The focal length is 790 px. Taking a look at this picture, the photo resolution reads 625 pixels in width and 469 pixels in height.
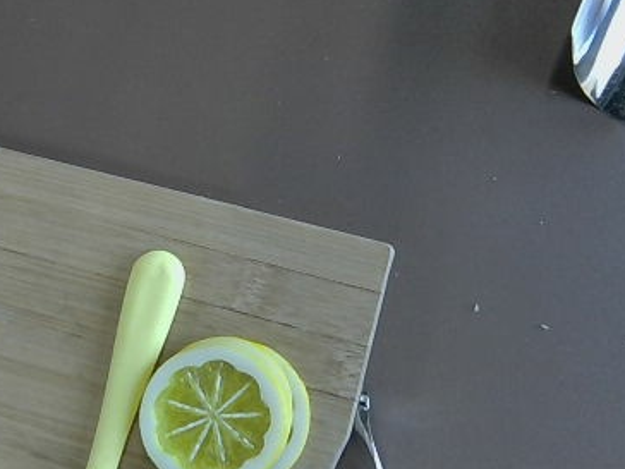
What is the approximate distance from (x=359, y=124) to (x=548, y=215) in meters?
0.089

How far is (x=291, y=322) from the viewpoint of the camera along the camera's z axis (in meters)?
0.327

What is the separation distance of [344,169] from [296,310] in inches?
2.57

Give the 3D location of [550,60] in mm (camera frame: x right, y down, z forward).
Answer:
(102, -74, 339)

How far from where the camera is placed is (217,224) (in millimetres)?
332

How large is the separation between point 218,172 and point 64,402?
11.7 centimetres

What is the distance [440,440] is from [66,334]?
0.163 meters

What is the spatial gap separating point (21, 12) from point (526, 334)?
0.267m

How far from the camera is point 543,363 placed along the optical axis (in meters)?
0.334

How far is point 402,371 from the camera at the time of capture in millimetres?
338

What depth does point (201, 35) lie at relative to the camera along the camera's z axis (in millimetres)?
353

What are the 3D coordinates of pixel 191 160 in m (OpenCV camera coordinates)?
(-0.054, -0.033, 0.350)

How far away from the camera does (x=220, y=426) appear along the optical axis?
0.315 m

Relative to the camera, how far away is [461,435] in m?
0.335

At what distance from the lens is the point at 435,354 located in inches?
13.30

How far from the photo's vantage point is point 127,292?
32.5 centimetres

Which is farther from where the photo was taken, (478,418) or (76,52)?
(76,52)

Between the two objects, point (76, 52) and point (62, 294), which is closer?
point (62, 294)

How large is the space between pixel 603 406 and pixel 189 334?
17.3 centimetres

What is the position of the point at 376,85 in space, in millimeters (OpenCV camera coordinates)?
(28, -65, 345)
